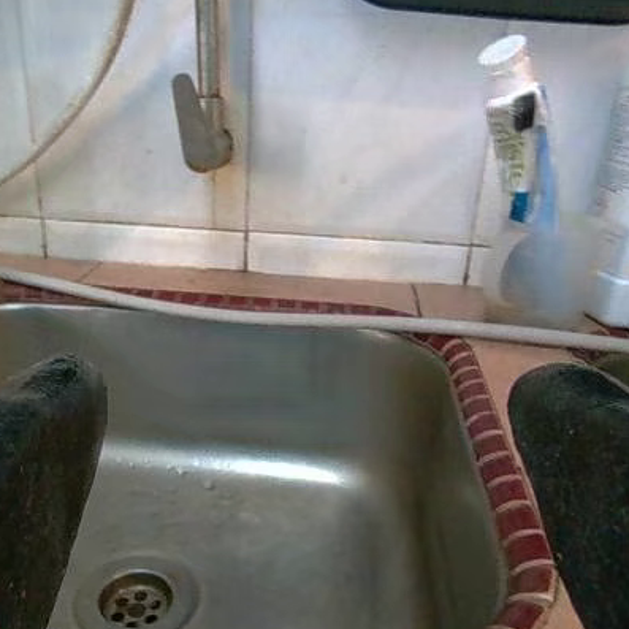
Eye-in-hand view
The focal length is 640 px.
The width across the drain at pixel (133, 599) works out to 5.1 centimetres.
